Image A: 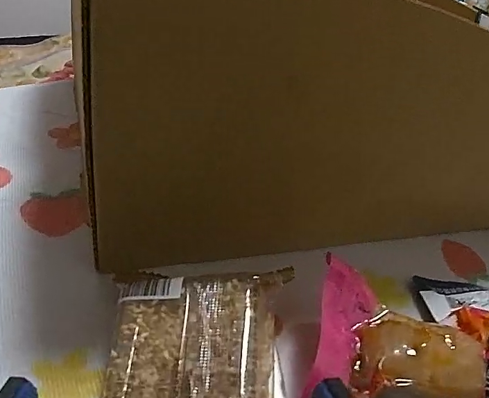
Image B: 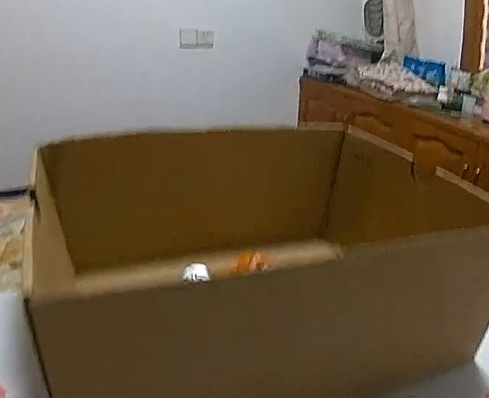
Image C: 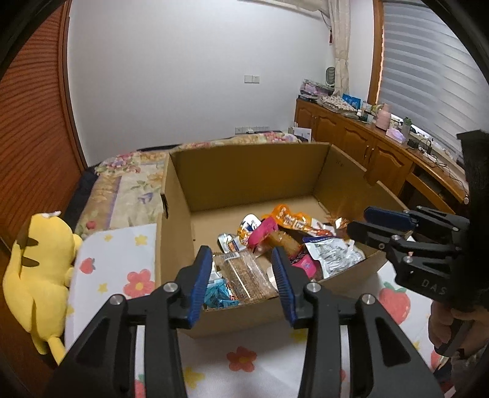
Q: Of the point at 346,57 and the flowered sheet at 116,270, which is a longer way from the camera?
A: The point at 346,57 is the more distant one.
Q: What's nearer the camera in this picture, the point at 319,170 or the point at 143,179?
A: I'd say the point at 319,170.
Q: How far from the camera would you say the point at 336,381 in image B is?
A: It's roughly 24.3 cm from the lens.
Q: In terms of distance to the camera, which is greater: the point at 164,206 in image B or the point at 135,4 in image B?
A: The point at 135,4 in image B is deeper.
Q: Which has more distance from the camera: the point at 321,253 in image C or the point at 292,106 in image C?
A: The point at 292,106 in image C is more distant.
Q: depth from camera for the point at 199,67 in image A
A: I'd say 12.1 cm.
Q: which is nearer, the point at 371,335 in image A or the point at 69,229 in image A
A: The point at 371,335 in image A is nearer.
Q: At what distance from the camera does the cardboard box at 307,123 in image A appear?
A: It's about 14.8 cm away.
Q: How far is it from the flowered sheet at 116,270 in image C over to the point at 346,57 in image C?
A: approx 239.1 cm
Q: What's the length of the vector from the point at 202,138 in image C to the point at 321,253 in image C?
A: 197.6 cm or so.
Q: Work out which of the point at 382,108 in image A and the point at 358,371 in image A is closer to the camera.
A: the point at 358,371 in image A
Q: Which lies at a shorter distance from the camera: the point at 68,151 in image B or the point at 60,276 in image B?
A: Should be the point at 60,276 in image B.
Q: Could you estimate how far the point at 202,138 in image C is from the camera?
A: The point at 202,138 in image C sits about 196.8 cm away.
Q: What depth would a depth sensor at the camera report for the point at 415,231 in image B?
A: 37.1 cm, roughly.
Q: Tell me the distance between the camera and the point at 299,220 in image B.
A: Depth: 47.7 cm.
